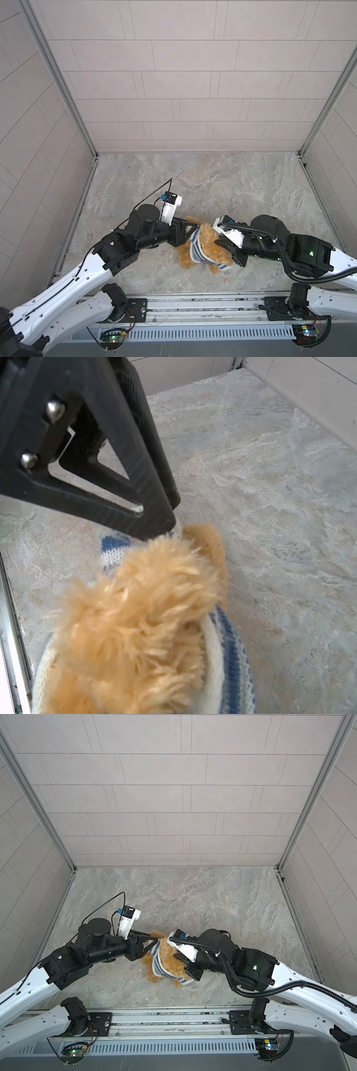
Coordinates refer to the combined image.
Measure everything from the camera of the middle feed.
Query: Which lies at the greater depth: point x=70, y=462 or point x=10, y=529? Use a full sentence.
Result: Of the pair point x=70, y=462 and point x=10, y=529, the one farther out is point x=10, y=529.
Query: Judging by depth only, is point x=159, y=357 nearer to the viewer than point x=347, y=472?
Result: no
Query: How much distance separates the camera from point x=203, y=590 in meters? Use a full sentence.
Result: The camera's distance to point x=203, y=590 comes out to 0.085 meters.
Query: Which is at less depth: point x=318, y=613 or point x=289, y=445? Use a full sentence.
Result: In the comparison between point x=318, y=613 and point x=289, y=445, the closer to the camera is point x=318, y=613.
